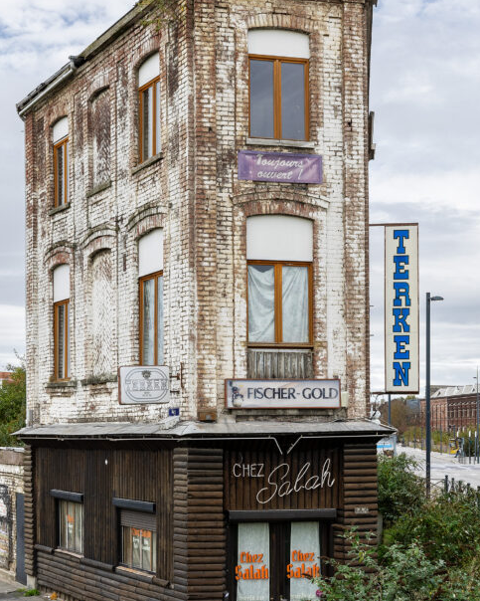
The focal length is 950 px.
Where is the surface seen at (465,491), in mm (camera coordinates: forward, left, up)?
(22325, -5268, -4445)

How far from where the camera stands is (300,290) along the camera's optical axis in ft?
54.2

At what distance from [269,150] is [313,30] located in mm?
2318

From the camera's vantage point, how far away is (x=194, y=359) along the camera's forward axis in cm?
1577

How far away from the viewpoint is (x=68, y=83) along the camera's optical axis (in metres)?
21.2

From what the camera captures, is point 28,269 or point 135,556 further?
point 28,269

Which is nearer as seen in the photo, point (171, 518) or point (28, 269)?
point (171, 518)

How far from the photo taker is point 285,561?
15806 mm

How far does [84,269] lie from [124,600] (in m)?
6.84

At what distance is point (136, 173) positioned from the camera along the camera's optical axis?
59.1 feet

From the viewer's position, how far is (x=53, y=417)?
2118 cm

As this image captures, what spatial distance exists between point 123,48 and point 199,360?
6.84 meters

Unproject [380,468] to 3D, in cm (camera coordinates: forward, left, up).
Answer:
(2303, -338, -404)

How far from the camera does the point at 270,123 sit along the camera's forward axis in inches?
654

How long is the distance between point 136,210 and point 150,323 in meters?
2.17

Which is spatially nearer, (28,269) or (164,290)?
(164,290)

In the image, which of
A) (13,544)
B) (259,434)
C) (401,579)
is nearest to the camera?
(401,579)

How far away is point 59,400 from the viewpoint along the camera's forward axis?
2098cm

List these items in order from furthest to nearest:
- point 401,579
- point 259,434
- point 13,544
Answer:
point 13,544 > point 259,434 > point 401,579

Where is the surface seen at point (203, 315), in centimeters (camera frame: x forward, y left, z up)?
(1585, 62, -26)

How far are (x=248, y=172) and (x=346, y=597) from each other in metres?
7.44

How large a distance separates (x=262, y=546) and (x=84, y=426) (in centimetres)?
519

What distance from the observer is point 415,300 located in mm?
17407
